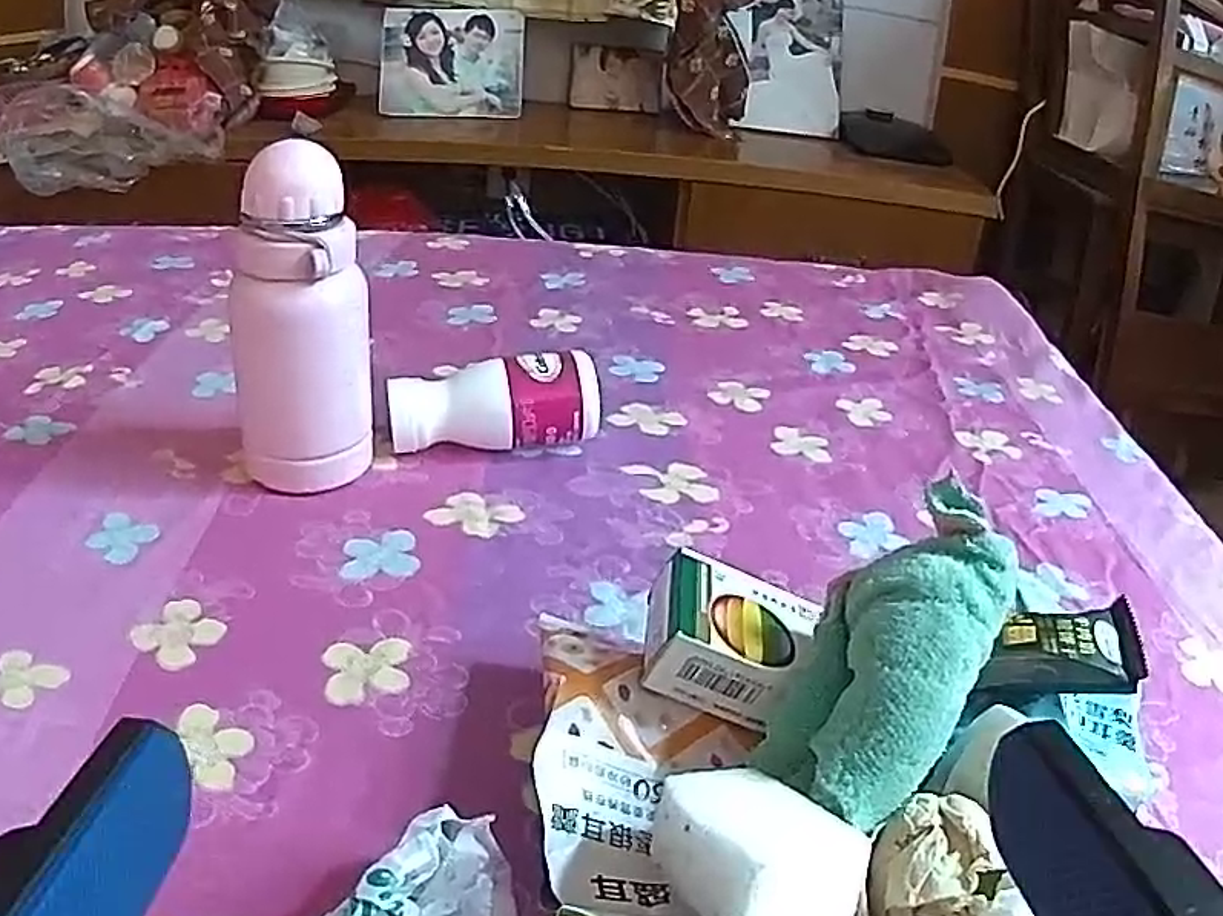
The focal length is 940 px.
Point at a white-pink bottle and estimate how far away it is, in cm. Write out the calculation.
Position in the image: (493, 404)
Opposite edges: (380, 413), (601, 396)
Size in pixels = sqrt((601 - 380)**2 + (413 - 396)**2) = 222 px
Actual size ~ 11.5 cm
Depth = focal length * actual size / size in pixels = 940 * 11.5 / 222 = 48.7 cm
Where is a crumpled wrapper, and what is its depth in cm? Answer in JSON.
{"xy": [422, 910], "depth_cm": 23.6}
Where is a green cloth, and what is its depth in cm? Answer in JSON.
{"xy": [875, 669], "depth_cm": 26.9}
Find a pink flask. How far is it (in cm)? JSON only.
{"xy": [298, 324], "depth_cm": 41.4}
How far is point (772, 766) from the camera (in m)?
0.286
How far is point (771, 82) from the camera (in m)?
1.658
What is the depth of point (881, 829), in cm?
25.7
